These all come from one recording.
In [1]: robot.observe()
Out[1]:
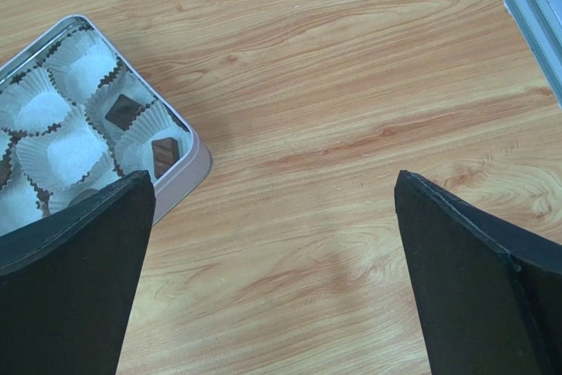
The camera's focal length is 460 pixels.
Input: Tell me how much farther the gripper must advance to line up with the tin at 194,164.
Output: 12.9 centimeters.
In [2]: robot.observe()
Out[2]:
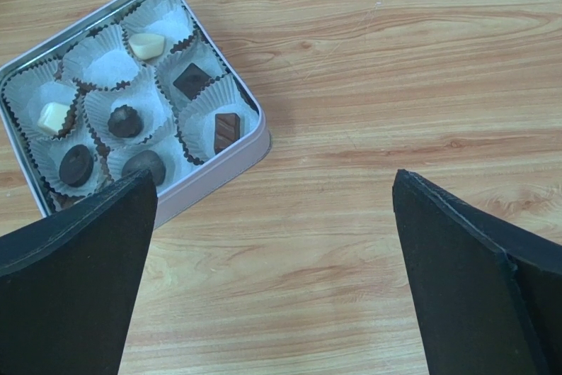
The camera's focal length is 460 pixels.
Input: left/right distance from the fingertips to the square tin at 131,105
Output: Left by 12.5 centimeters.
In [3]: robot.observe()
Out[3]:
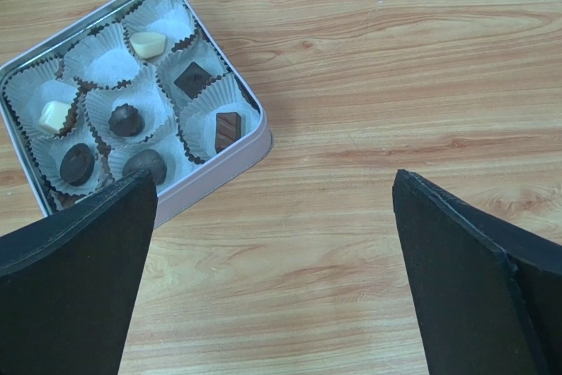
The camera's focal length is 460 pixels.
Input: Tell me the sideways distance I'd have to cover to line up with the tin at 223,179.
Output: Left by 4.2 centimeters.
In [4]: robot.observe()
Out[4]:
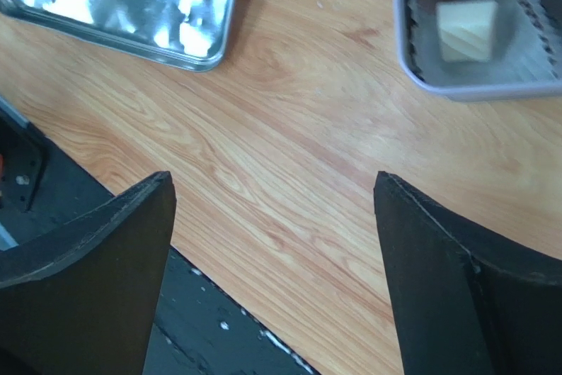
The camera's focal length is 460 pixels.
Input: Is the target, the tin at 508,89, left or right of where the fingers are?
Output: Right.
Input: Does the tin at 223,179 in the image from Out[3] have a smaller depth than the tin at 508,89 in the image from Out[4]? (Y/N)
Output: N.
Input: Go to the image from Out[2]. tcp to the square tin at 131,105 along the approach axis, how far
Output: 18.8 centimeters.
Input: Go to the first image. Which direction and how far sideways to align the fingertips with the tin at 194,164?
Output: Left by 6.3 centimeters.
